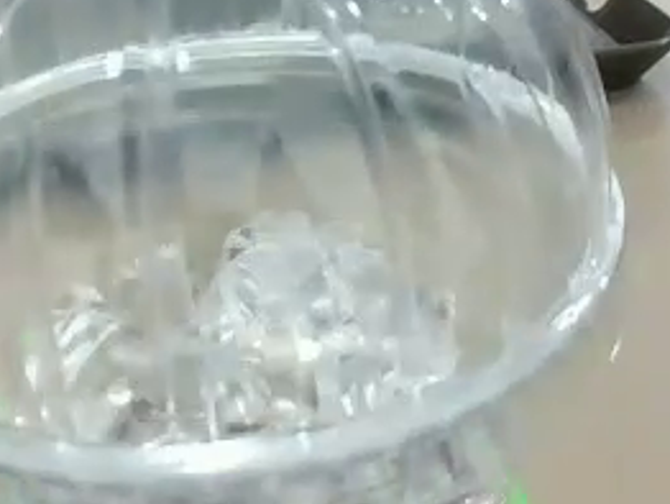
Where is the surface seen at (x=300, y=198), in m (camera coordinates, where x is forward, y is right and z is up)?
(0.092, -0.003, 0.005)

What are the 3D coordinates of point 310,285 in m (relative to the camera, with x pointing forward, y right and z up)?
(0.091, -0.002, -0.003)

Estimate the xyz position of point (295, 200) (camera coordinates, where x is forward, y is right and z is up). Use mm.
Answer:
(92, -4, 5)

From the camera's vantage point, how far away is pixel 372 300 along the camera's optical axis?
0.090 m

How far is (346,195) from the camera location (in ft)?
0.299

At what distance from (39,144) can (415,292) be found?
41mm

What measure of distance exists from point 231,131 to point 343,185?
0.013 metres

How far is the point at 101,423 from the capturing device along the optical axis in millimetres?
88

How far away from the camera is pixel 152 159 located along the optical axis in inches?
3.61

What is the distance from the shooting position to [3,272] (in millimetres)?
91

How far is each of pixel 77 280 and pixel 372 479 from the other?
0.115 ft

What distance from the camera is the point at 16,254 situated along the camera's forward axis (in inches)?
3.58

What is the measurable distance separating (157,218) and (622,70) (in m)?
0.379

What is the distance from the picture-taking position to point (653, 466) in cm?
24.7

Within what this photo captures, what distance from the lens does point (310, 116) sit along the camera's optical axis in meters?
0.092

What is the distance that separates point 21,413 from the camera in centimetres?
8.8
